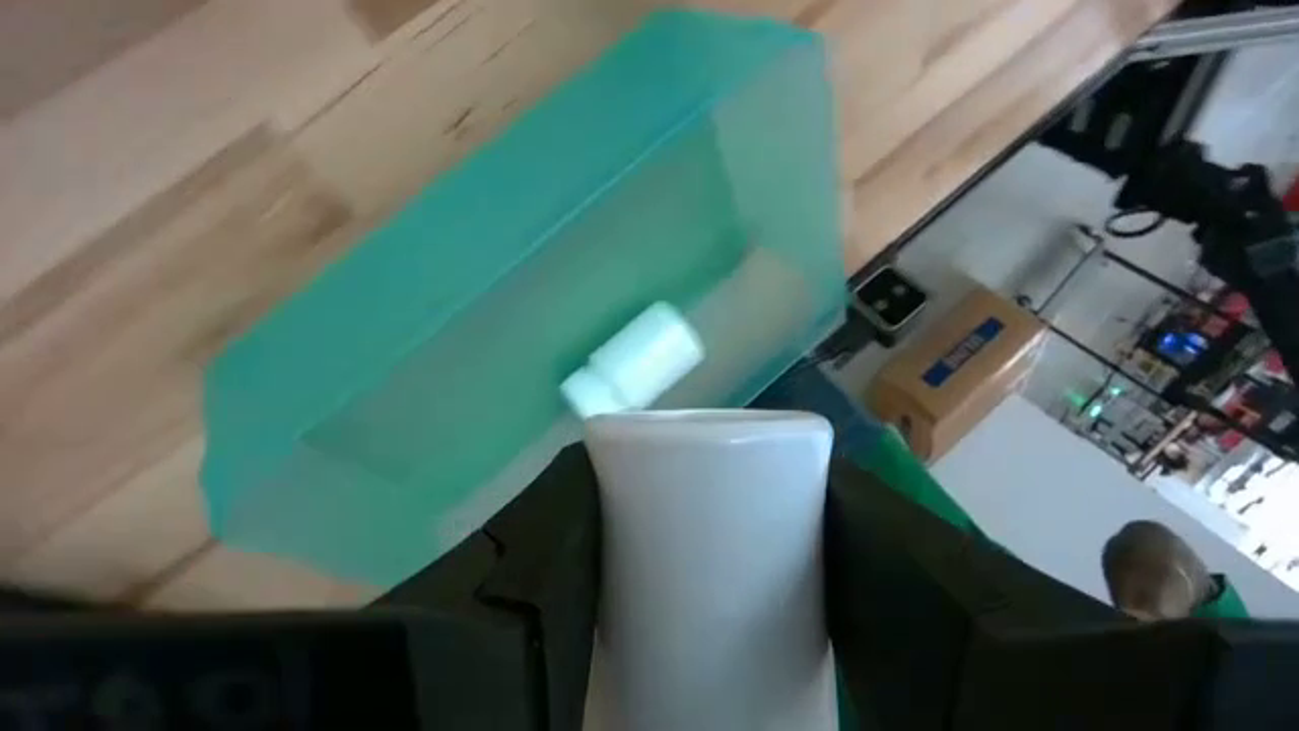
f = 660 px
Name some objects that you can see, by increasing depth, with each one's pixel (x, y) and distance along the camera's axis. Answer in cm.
teal translucent plastic bin: [372, 421], 29.5 cm
small white bottle: [632, 370], 33.7 cm
black electronic device: [892, 301], 47.5 cm
brown cardboard box: [959, 368], 298.0 cm

